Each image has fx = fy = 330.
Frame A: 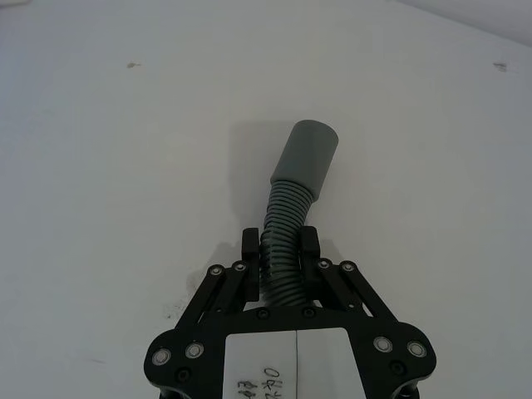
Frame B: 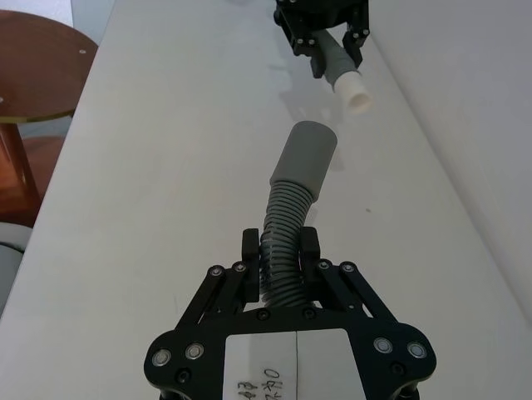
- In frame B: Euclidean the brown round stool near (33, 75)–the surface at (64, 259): 62.8 cm
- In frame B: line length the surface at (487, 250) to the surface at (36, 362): 46.5 cm
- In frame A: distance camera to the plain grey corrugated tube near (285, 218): 16.7 cm
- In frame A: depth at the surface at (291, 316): 11.6 cm
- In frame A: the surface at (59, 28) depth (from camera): 25.0 cm
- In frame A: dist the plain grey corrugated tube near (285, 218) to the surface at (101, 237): 10.6 cm
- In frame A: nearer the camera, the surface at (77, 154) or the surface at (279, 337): the surface at (279, 337)
